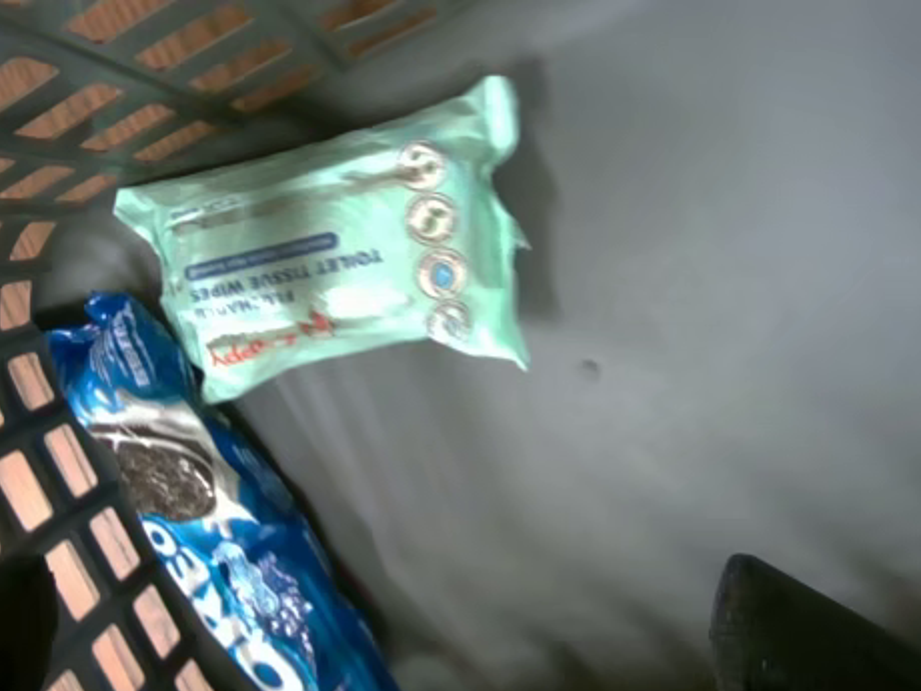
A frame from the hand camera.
Suppose a robot drags the blue wrapper a little to the left. Relative to the image, is that away from the centre or toward the centre?
(A) away from the centre
(B) toward the centre
=> A
With the gripper at the image centre, which of its sides is less likely to bump the blue wrapper, right or left?
(A) right
(B) left
=> A
With pixel rows counted downward from the top edge, which has the larger row number, the pale green packet seen at (335, 243) or the blue wrapper?
(A) the pale green packet
(B) the blue wrapper
=> B
